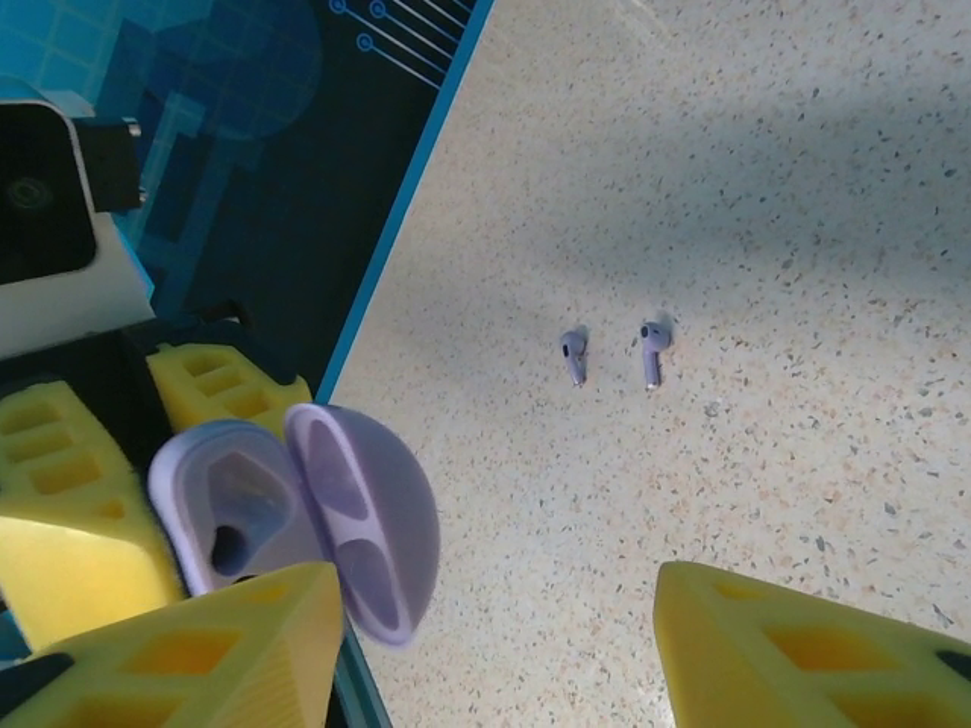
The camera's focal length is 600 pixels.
Horizontal centring requires the case at (228, 517) to move toward the right.
From the camera's view, the lid is located, with respect to the hand, on the left.
